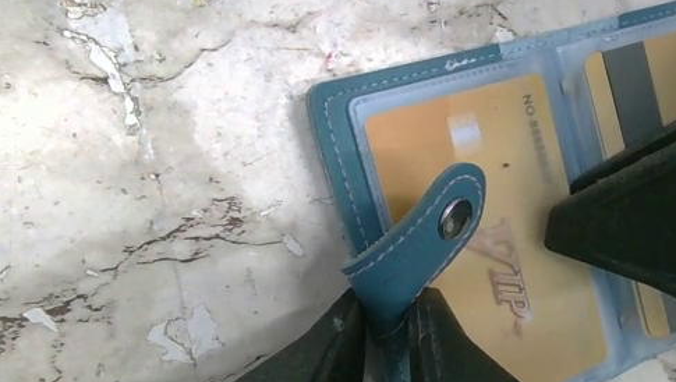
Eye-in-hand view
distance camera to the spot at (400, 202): 14.9 centimeters
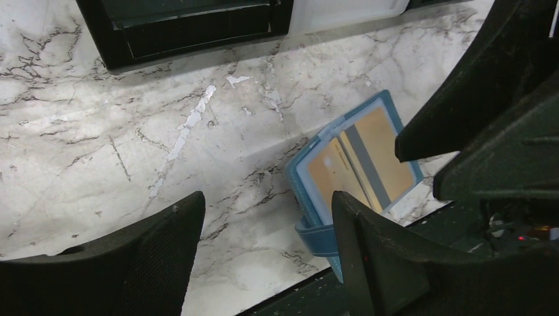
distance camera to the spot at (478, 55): 13.7 centimeters
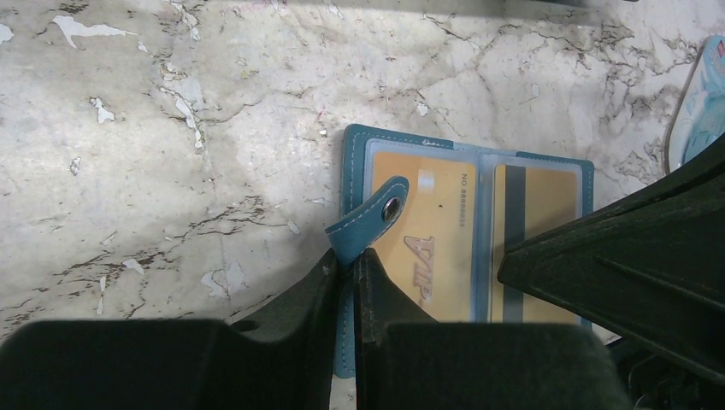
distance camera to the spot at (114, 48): 11.9 centimeters
